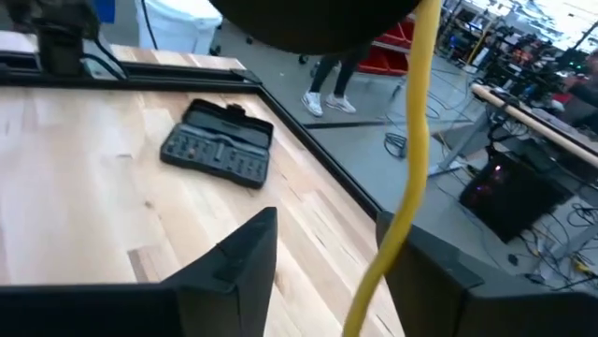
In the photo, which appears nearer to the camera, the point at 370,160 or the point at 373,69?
the point at 370,160

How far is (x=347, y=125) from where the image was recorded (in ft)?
8.61

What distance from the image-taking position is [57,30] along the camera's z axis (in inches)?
16.90

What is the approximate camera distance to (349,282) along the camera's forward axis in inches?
15.59

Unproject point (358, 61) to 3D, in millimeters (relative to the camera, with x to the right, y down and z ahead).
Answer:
(544, -1026, 2858)

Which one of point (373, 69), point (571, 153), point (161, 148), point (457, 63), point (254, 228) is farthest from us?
point (457, 63)

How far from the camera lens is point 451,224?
2064 mm

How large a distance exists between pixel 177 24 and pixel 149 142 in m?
1.28

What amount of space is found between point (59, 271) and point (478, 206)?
99.75 inches

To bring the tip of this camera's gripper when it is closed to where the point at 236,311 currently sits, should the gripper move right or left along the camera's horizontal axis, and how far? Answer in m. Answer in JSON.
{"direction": "left", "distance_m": 0.023}

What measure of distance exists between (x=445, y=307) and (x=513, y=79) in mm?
2681

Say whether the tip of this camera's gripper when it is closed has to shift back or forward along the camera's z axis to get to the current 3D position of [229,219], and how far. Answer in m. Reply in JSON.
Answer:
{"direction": "forward", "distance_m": 0.292}

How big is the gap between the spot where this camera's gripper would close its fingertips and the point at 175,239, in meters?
0.29

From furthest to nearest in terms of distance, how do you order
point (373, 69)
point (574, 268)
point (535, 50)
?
point (535, 50), point (373, 69), point (574, 268)

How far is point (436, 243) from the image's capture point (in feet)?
0.26

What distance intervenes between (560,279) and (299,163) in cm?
238.2

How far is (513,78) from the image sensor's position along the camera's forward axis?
217.4cm

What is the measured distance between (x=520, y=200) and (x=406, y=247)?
8.142 feet

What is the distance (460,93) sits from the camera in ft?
15.18

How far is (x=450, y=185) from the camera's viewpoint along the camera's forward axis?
2.50m

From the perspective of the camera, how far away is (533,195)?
200.4 centimetres

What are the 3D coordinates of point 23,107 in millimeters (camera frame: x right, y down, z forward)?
(-380, -86, 412)

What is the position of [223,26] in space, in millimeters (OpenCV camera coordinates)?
(-869, -1616, 3406)

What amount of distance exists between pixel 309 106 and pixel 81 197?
2.35 metres

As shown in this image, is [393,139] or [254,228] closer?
[254,228]

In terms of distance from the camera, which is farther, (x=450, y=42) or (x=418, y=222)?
(x=450, y=42)

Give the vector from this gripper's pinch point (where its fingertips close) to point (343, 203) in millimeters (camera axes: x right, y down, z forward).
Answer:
(62, 39, 411)
